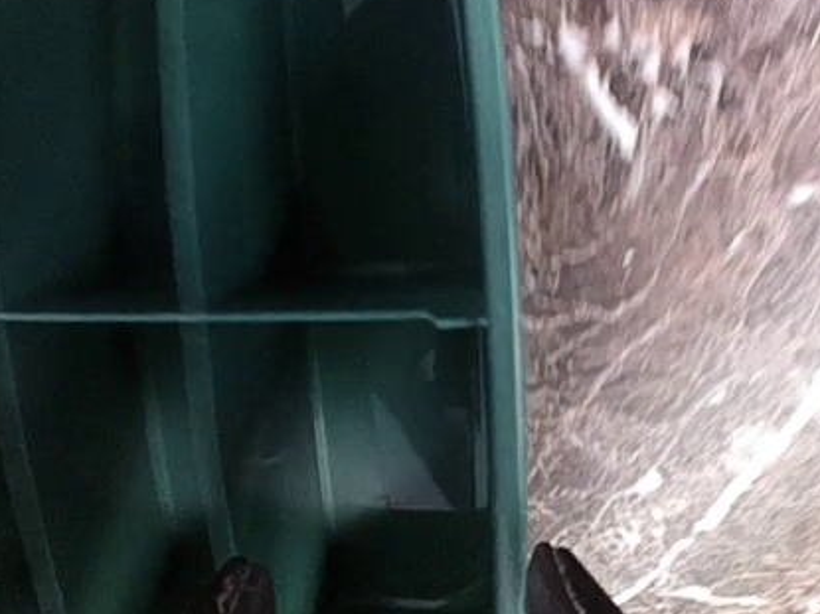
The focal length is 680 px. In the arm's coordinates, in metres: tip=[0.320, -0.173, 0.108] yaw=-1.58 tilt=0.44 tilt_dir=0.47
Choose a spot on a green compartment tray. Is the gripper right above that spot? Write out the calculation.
Green compartment tray: pixel (145, 202)
Going straight down, the gripper lands at: (470, 393)
Gap right in the image ≈ -0.099 m
Gap up in the image ≈ 0.057 m
Image right, in the arm's axes = (cos(yaw), sin(yaw)) = (cos(-1.58), sin(-1.58)) = (-0.009, -1.000)
Image up, in the arm's axes = (-sin(yaw), cos(yaw)) = (1.000, -0.009)
Move = gap right * image right + gap up * image up = -0.099 * (-0.009, -1.000) + 0.057 * (1.000, -0.009) = (0.058, 0.098) m
Goal = tip + move = (0.320, -0.173) + (0.058, 0.098) = (0.378, -0.075) m
Length of the move = sqrt(0.058^2 + 0.098^2) = 0.114 m
Lined up (within 0.02 m)? 0.114 >= 0.02, so no
